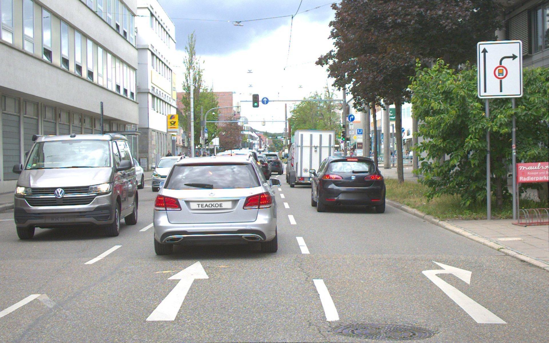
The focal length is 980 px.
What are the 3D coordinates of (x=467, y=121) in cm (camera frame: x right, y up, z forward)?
(407, 96, 2048)

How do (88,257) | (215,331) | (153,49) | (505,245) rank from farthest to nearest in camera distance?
(153,49) > (505,245) > (88,257) > (215,331)

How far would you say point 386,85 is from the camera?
3604cm

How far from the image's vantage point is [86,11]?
49409mm

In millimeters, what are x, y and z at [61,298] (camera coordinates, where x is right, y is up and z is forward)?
(-2236, -1374, 10379)

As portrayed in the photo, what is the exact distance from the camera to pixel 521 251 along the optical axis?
1519cm

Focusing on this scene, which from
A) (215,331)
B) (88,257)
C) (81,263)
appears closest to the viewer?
(215,331)

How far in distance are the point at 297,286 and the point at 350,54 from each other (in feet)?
91.9

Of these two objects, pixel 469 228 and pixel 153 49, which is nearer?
pixel 469 228

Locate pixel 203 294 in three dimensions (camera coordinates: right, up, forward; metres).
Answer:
(-0.74, -1.35, 10.49)

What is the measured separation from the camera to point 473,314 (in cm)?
930

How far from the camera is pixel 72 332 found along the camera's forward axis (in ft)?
27.5

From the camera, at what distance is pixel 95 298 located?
10.3 meters

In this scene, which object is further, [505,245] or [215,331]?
[505,245]

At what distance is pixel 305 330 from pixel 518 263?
6233 mm

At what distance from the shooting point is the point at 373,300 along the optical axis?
1009cm

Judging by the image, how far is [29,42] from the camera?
38.5 meters

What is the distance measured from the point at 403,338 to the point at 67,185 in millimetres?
11153

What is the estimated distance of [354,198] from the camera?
24.0 m

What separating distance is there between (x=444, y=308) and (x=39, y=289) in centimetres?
467

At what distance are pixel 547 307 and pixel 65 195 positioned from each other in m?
10.6

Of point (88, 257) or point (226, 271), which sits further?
point (88, 257)

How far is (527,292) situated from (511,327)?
7.51ft
